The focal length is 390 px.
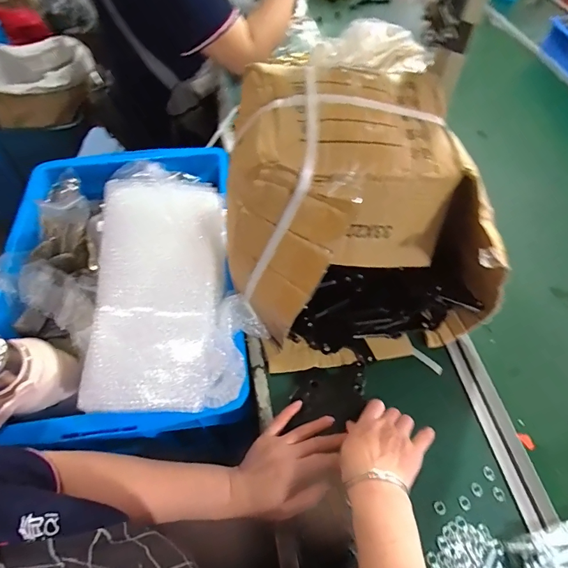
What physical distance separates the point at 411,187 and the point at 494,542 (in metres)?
0.412

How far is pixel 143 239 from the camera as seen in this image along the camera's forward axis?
1.739 feet

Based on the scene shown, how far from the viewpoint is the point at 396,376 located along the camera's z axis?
551 mm

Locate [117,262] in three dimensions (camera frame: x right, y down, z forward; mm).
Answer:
(-226, -29, 528)

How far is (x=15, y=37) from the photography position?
1.564 meters

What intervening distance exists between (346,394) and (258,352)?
0.141 metres

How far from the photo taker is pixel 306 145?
1.261 ft

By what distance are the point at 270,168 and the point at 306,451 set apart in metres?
0.325

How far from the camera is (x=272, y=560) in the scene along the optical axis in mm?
430

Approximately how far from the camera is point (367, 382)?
534 mm

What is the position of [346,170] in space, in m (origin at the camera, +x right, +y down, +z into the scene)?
(0.063, -0.115, 0.397)

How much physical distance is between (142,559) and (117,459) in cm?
18.0

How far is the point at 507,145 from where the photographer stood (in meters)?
0.872

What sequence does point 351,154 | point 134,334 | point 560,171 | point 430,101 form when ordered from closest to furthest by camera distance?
1. point 351,154
2. point 430,101
3. point 134,334
4. point 560,171

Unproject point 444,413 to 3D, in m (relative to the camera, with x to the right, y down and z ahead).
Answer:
(0.216, 0.174, 0.526)

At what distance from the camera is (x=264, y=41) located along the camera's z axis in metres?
0.898

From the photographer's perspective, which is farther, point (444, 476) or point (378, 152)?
point (444, 476)

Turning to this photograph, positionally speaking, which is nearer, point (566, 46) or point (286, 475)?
point (286, 475)

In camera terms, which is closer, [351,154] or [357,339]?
[351,154]

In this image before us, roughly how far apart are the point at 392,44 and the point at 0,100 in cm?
126.7

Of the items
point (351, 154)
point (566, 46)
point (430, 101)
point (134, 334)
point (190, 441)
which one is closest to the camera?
point (351, 154)

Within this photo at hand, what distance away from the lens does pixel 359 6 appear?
1.371 metres

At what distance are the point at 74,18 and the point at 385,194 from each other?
2556mm
